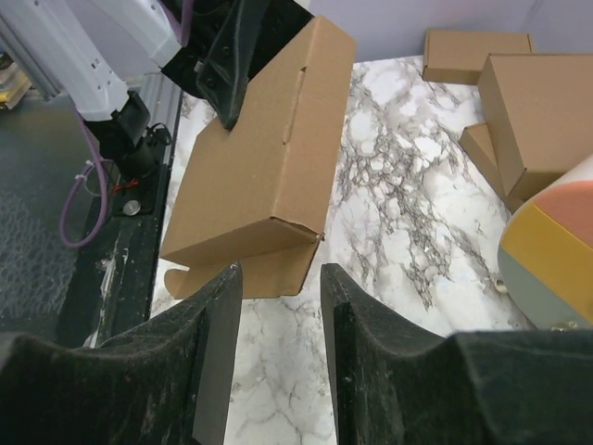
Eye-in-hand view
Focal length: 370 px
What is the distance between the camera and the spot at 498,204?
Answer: 55.4 cm
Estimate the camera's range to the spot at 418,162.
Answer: 61.2 cm
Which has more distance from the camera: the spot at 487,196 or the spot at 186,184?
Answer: the spot at 487,196
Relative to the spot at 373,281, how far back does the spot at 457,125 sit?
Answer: 14.7 cm
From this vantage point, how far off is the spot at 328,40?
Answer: 21.1 cm
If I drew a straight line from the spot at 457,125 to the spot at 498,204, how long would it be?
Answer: 17.7 cm
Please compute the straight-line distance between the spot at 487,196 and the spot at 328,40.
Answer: 45.3 cm
